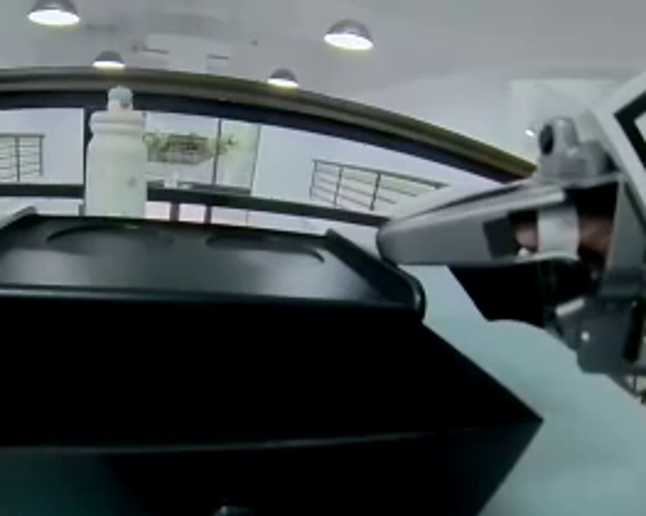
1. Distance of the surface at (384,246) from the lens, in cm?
Roughly 21.7 centimeters.
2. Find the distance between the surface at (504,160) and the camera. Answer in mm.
Estimated at 976 millimeters.
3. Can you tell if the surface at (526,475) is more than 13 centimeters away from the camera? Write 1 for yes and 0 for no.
1
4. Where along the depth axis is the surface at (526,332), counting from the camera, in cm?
The surface at (526,332) sits about 47.3 centimeters away.
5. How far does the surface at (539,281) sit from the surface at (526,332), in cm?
I get 30.5 centimeters.
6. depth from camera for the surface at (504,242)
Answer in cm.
The camera is 18.4 centimeters from the surface at (504,242).
